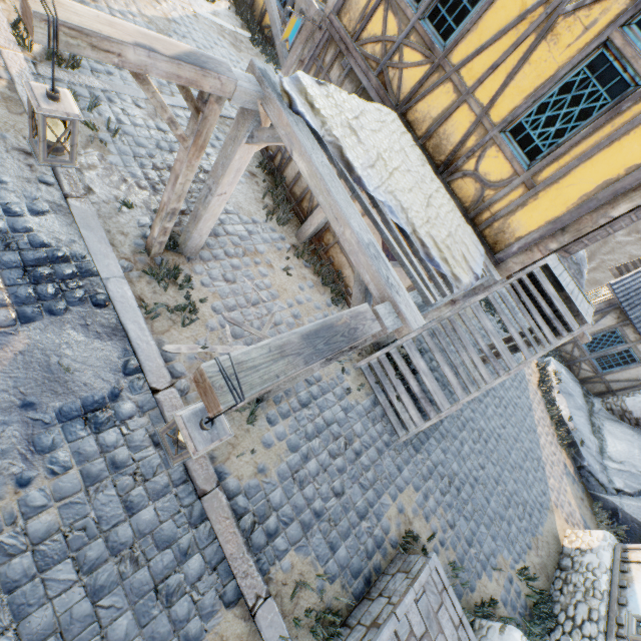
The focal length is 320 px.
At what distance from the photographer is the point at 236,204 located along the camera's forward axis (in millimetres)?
6660

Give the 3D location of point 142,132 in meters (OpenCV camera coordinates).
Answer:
(-3.34, -3.52, 6.02)

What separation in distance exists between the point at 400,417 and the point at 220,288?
4.28 m

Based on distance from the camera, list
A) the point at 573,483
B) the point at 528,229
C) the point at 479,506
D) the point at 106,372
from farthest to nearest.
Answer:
1. the point at 573,483
2. the point at 479,506
3. the point at 528,229
4. the point at 106,372

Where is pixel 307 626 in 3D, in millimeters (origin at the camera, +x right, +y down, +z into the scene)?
(-159, 3875, 4059)

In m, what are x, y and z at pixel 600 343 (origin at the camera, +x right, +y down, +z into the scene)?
(11.66, 0.94, 13.35)

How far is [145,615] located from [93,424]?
6.66ft

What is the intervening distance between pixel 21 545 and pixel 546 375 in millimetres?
14647

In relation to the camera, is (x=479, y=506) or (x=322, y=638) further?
(x=479, y=506)

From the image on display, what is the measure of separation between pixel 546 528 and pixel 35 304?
11.5 metres

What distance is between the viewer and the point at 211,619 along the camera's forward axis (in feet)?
11.6

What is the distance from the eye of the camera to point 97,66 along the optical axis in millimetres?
6074

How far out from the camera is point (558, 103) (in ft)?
13.7

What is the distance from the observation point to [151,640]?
3201 millimetres

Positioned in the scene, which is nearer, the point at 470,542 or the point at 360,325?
the point at 360,325

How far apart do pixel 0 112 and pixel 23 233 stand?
6.90 ft

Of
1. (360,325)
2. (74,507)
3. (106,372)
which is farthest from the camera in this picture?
(106,372)

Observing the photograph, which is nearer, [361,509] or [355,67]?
[361,509]

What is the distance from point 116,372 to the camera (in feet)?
13.3

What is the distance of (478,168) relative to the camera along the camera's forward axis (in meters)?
4.96

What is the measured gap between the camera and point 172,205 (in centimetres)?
420

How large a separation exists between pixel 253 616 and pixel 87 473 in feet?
8.24

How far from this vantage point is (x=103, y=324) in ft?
13.8
